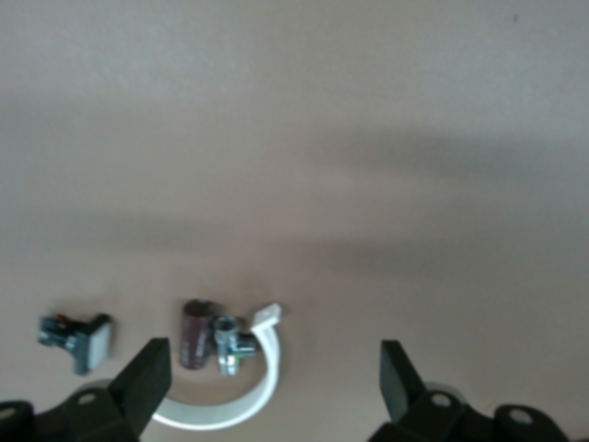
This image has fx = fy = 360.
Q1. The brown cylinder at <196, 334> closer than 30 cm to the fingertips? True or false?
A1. true

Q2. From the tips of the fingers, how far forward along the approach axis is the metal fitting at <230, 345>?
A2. around 17.1 cm

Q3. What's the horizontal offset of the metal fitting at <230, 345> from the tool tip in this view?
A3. 5.4 cm to the left

